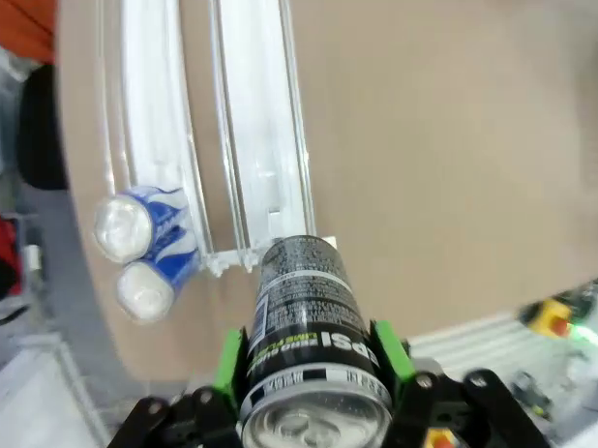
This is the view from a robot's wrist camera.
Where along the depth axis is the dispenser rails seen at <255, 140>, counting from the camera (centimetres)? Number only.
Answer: 37.2
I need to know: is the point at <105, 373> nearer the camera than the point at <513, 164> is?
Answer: no
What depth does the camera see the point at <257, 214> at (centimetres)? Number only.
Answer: 38.7
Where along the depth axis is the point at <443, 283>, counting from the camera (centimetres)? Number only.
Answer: 43.4
